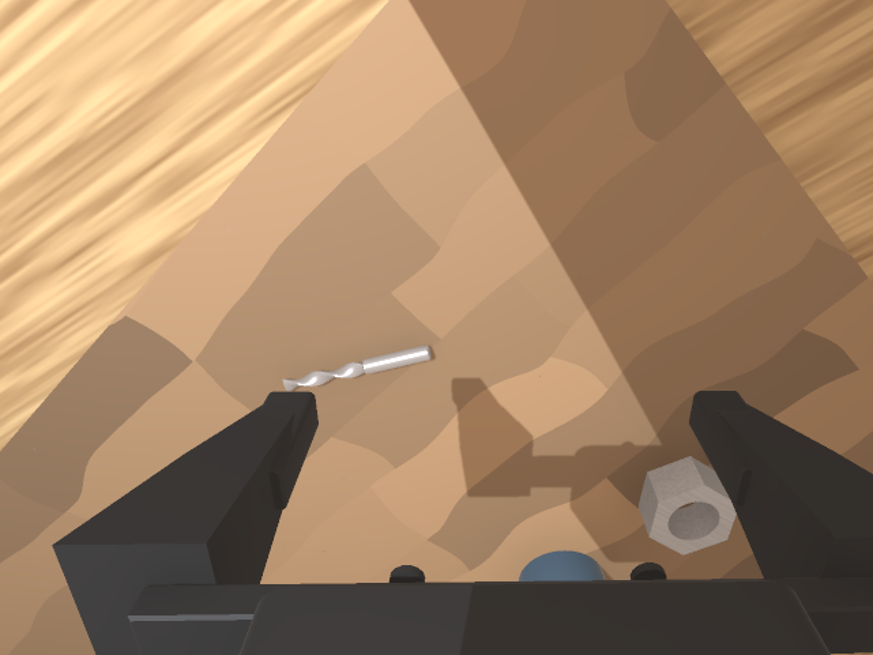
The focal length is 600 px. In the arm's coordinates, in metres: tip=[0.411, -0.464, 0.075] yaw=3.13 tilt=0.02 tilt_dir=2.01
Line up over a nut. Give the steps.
Nut: at (689, 519)
Spot straight below the gripper: (490, 248)
Gap right in the picture: about 0.101 m
Gap up in the picture: about -0.140 m
Picture right, in the arm's axes = (cos(yaw), sin(yaw)) = (cos(3.13), sin(3.13)) = (-1.000, 0.012)
Picture up, in the arm's axes = (-sin(yaw), cos(yaw)) = (-0.012, -1.000)
Move = gap right * picture right + gap up * picture up = 0.101 * (-1.000, 0.012) + (-0.140) * (-0.012, -1.000) = (-0.099, 0.141) m
New position = tip + move = (0.411, -0.464) + (-0.099, 0.141) = (0.312, -0.323) m
Distance to move = sqrt((-0.099)^2 + 0.141^2) = 0.172 m
Lined up to begin with (within 0.02 m)? 0.172 >= 0.02, so no
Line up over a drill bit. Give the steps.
Drill bit: at (364, 366)
Spot straight below the gripper: (490, 248)
Gap right in the picture: about -0.053 m
Gap up in the picture: about -0.051 m
Picture right, in the arm's axes = (cos(yaw), sin(yaw)) = (cos(3.13), sin(3.13)) = (-1.000, 0.012)
Picture up, in the arm's axes = (-sin(yaw), cos(yaw)) = (-0.012, -1.000)
Move = gap right * picture right + gap up * picture up = -0.053 * (-1.000, 0.012) + (-0.051) * (-0.012, -1.000) = (0.054, 0.050) m
New position = tip + move = (0.411, -0.464) + (0.054, 0.050) = (0.465, -0.414) m
Distance to move = sqrt(0.054^2 + 0.050^2) = 0.074 m
Lined up to begin with (within 0.02 m)? 0.074 >= 0.02, so no
